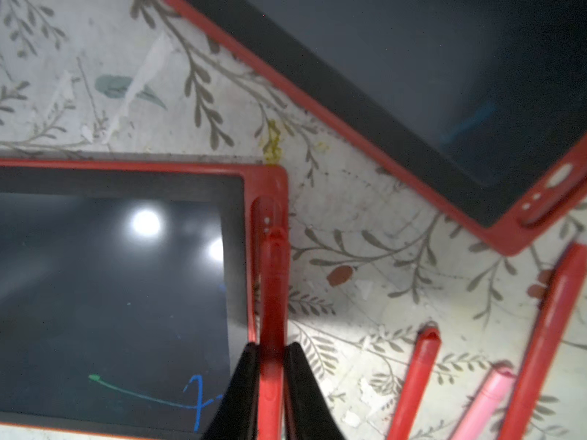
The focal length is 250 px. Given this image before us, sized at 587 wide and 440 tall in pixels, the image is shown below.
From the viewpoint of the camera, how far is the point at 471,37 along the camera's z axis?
71mm

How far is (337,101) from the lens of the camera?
0.076m

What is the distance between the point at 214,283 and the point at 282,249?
38 millimetres

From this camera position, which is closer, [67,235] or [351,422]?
[67,235]

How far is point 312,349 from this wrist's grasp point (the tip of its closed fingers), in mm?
23

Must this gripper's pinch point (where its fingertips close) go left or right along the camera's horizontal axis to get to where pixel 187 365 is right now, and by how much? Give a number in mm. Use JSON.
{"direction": "left", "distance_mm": 44}

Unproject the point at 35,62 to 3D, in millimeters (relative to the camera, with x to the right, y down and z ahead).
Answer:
(-86, -49, 74)

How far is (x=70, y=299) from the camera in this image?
0.333 feet

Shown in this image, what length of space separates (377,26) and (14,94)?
12.1 cm

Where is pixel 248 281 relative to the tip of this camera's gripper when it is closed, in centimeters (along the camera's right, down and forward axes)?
(-1.2, -2.6, 0.1)

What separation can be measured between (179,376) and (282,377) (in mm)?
57

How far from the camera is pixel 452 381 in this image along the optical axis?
117mm

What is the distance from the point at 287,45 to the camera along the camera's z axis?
0.233ft

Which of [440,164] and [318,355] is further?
[318,355]

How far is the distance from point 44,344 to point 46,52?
120 mm

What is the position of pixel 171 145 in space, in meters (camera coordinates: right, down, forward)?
(-0.043, -0.024, 0.083)

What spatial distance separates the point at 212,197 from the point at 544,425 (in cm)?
17.8

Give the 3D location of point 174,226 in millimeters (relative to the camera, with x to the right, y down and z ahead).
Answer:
(-45, 2, 90)

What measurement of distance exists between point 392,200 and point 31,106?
5.13 inches

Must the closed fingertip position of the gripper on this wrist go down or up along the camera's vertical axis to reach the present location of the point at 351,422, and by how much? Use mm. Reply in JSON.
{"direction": "down", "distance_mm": 46}

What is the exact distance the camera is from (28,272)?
0.097 metres

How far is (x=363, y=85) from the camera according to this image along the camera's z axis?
0.245ft

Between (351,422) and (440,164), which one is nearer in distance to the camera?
(440,164)

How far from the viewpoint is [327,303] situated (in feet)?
0.342

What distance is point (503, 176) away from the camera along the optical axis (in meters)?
0.084
